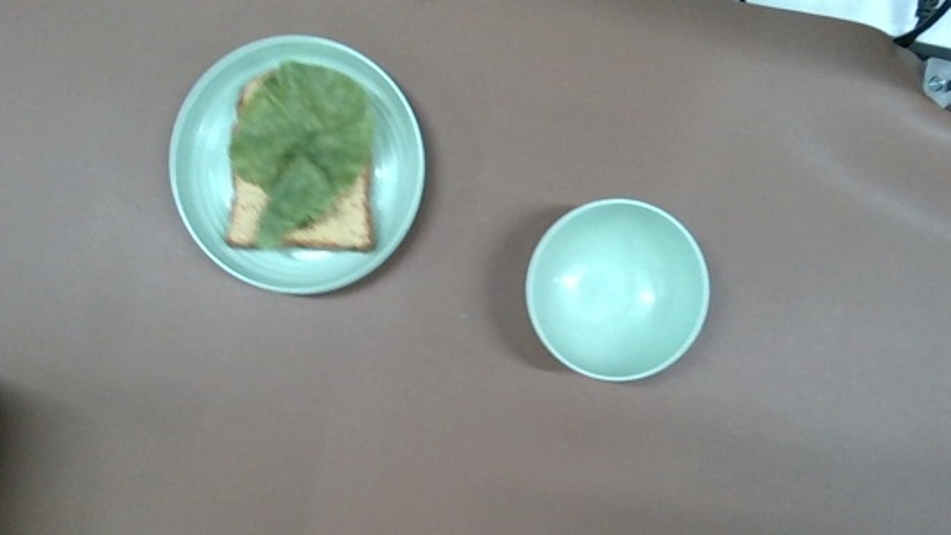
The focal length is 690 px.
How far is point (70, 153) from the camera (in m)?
0.561
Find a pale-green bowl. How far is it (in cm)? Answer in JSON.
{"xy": [619, 272], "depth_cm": 55.3}
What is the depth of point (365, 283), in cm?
56.7
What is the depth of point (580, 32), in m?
0.556
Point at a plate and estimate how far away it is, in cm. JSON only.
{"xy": [199, 139], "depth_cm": 54.7}
